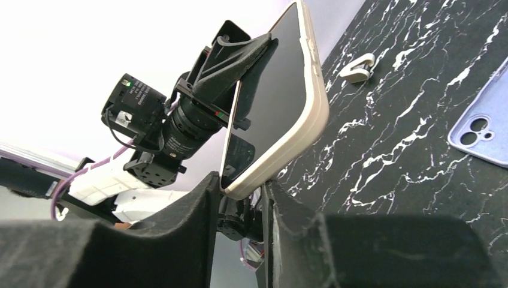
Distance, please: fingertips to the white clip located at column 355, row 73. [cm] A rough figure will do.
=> About 43 cm
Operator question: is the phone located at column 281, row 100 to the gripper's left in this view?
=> No
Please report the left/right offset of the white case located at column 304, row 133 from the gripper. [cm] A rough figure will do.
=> 3 cm to the right
